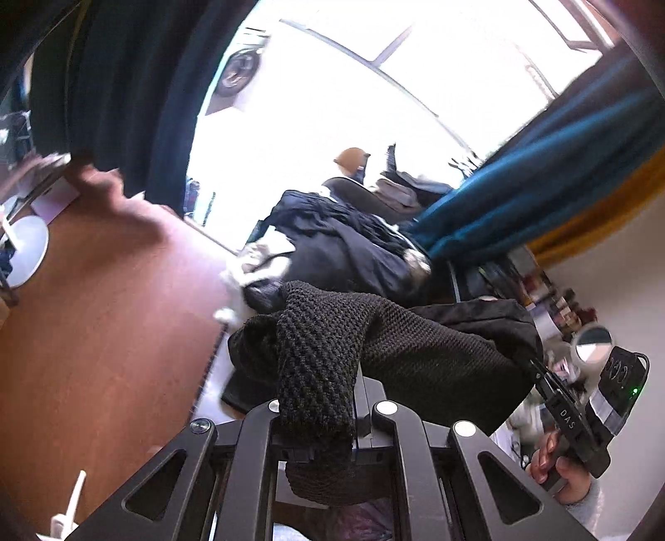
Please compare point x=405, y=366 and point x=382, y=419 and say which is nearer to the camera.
Point x=382, y=419
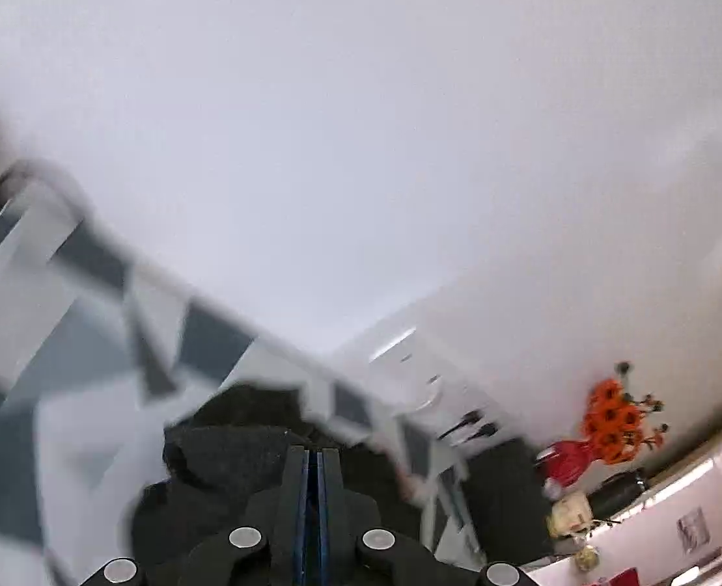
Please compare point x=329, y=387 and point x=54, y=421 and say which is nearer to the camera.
Point x=54, y=421
